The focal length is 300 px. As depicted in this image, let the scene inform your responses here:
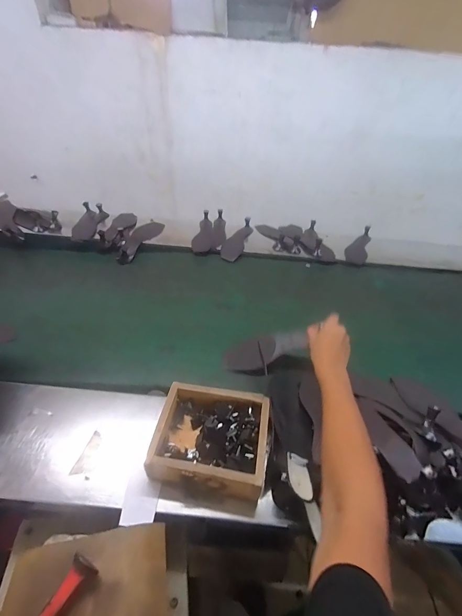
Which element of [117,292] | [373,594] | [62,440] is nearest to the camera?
[373,594]

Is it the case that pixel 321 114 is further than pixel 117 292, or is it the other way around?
pixel 321 114

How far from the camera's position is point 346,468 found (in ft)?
1.165

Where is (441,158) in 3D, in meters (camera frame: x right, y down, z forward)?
(1.132, -0.803, 1.619)

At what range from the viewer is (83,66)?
1476 millimetres

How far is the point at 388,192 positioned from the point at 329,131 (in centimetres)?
50.3

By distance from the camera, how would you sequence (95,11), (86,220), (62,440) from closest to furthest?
(62,440)
(86,220)
(95,11)

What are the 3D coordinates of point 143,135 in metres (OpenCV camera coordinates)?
(-0.481, -0.952, 1.664)

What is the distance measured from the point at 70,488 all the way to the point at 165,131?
67.09 inches

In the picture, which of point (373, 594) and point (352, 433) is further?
point (352, 433)

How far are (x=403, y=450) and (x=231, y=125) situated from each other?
5.572 ft

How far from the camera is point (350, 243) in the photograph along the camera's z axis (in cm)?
109.8

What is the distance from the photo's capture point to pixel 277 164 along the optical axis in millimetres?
1766

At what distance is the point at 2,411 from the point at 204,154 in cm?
158.6

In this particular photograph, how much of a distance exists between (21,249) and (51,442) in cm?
74.0

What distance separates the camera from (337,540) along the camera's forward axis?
0.295m

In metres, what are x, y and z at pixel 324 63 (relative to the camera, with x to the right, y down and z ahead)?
(0.437, -1.145, 1.410)

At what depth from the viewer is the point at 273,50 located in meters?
1.393

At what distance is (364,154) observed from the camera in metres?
1.690

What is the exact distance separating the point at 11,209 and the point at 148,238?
20.35 inches

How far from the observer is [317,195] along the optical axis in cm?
186.6

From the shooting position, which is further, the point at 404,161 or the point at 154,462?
the point at 404,161

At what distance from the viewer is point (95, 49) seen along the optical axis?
56.42 inches
